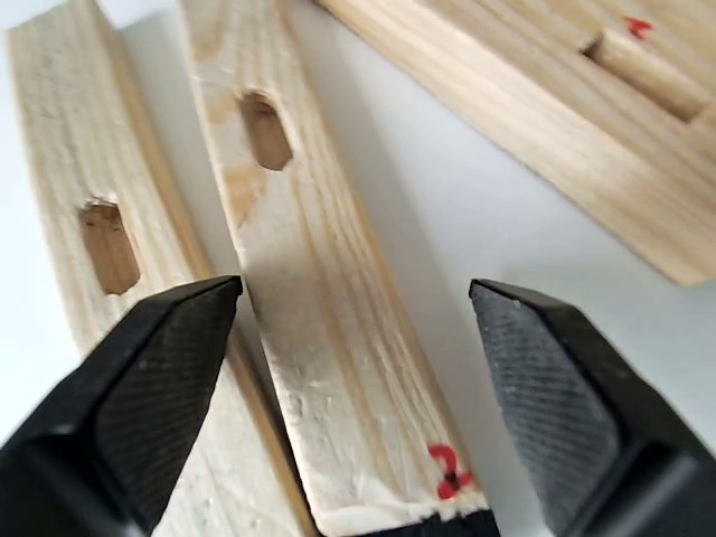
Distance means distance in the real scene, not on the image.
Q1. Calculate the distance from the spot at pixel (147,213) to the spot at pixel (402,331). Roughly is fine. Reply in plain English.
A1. A straight line from the spot at pixel (147,213) to the spot at pixel (402,331) would be 9 cm long.

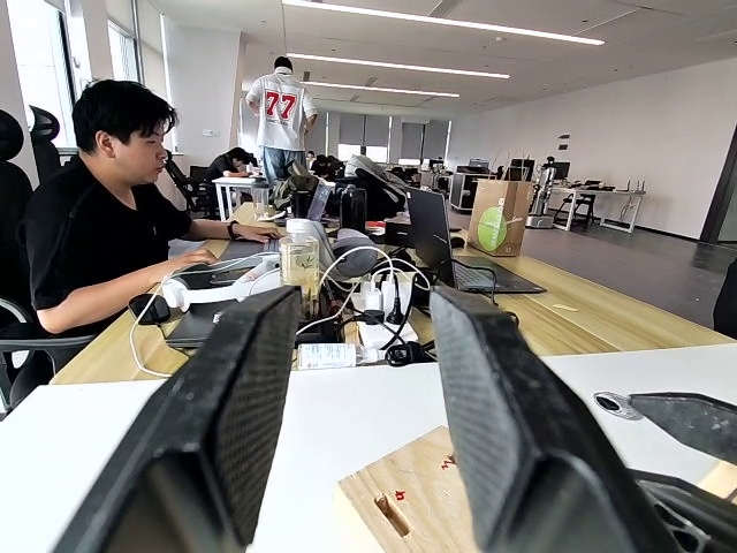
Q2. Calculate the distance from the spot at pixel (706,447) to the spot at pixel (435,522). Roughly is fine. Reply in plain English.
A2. A straight line from the spot at pixel (706,447) to the spot at pixel (435,522) would be 19 cm long.

